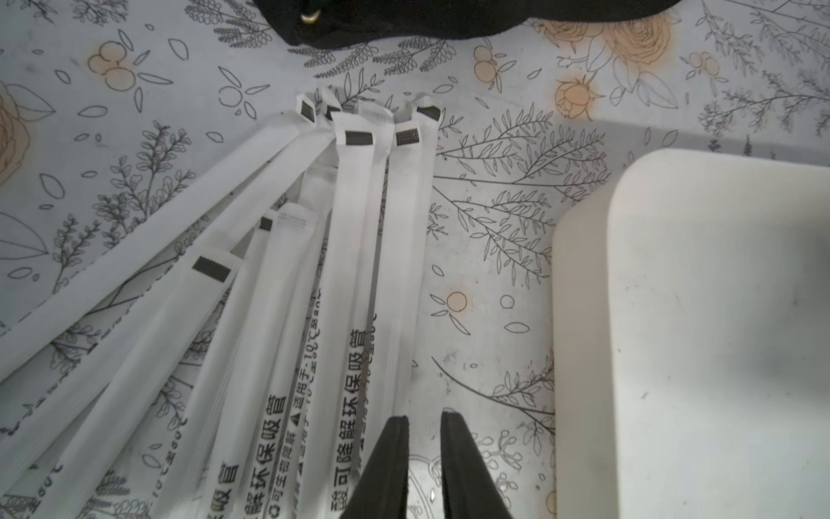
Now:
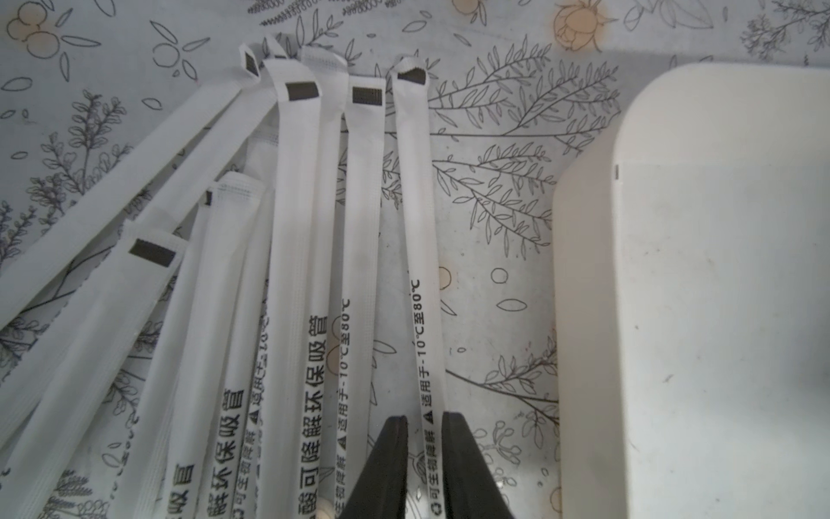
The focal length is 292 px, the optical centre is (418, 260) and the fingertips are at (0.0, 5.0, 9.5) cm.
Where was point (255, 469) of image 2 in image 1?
[296, 466]
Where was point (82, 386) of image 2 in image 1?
[133, 389]
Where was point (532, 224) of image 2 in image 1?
[535, 258]
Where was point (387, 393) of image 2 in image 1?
[408, 402]
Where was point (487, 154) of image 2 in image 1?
[500, 198]
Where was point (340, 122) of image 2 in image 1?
[385, 164]
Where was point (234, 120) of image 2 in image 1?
[292, 158]
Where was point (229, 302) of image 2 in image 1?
[279, 315]
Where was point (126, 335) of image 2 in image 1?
[180, 343]
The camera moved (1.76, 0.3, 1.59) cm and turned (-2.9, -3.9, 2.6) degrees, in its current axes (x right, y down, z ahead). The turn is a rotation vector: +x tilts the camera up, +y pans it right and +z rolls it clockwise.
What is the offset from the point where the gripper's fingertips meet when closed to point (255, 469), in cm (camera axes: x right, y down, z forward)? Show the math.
Same point in image 1: (296, 466)
Lens distortion: small
Corrected for the turn = (296, 466) rotated by (2.9, 3.9, -2.6) degrees = (331, 445)
Disparity in x = 331 - 255 = 76 px
Pixels from centre = 331 - 418 = -87 px
Depth = (focal length × move right - pixels from centre × move ahead) / disparity = (292 × 1.76 - (-87) × 1.59) / 76 = (513.92 - (-138.33)) / 76 = 652.25 / 76 = 8.6 cm
Right of the camera ≈ -4.8 cm
Down from the camera ≈ 5.7 cm
From the fingertips = (right, down, depth) - fingertips = (-4.8, 5.7, 8.6) - (0.0, 5.0, 9.5) = (-4.8, 0.7, -0.9) cm
Would closing now pinch that exact spot? maybe
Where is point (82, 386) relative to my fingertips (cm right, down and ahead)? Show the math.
Same point in image 1: (133, 389)
Lens distortion: small
Corrected for the turn = (133, 389) rotated by (2.9, 3.9, -2.6) degrees = (180, 376)
Disparity in x = 180 - 82 = 98 px
Pixels from centre = 180 - 418 = -238 px
Depth = (focal length × move right - pixels from centre × move ahead) / disparity = (292 × 1.76 - (-238) × 1.59) / 98 = (513.92 - (-378.42)) / 98 = 892.34 / 98 = 9.1 cm
Right of the camera ≈ -10.5 cm
Down from the camera ≈ 3.6 cm
From the fingertips = (right, down, depth) - fingertips = (-10.5, 3.6, 9.1) - (0.0, 5.0, 9.5) = (-10.5, -1.4, -0.4) cm
Would closing now pinch that exact spot? no
